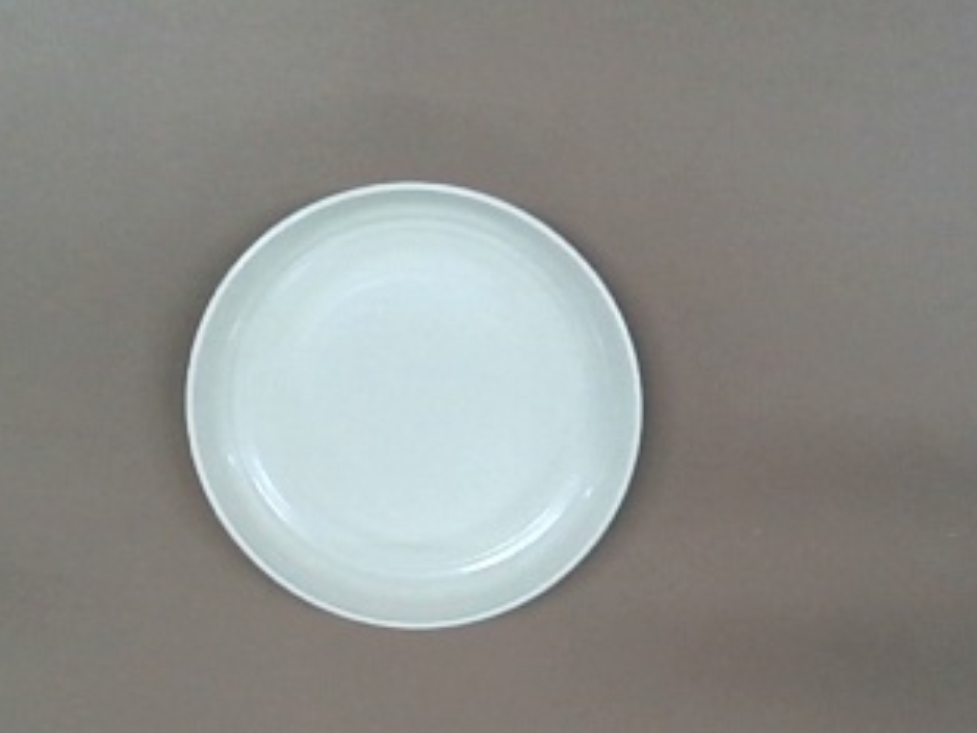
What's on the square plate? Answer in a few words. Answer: The plate is round, and it's empty.
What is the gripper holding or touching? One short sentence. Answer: No gripper is visible, and nothing is seen being held or touched.
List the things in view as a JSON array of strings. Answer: ["plate", "grey-brown surface"]
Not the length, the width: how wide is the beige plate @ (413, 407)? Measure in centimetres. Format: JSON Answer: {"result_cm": 20.1}
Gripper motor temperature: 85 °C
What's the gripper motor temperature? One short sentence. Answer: The gripper motor temperature is 85 °C.
